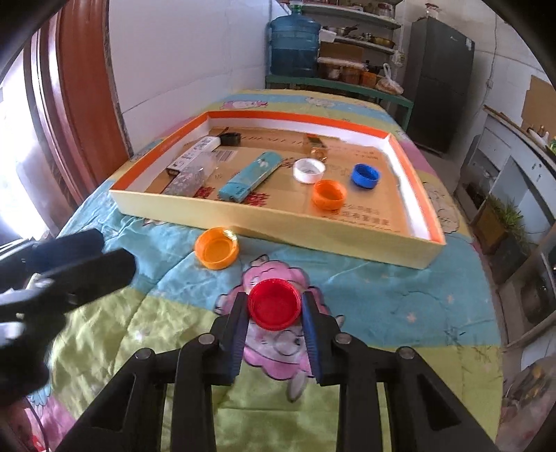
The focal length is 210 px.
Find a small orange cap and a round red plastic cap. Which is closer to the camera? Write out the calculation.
Small orange cap: pixel (217, 247), depth: about 15.1 cm
Round red plastic cap: pixel (273, 301), depth: about 12.3 cm
Depths: 12.3 < 15.1
Answer: round red plastic cap
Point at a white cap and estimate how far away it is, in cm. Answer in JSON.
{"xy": [308, 170], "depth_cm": 20.9}
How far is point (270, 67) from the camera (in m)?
0.886
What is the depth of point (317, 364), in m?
0.070
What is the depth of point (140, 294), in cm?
12.9
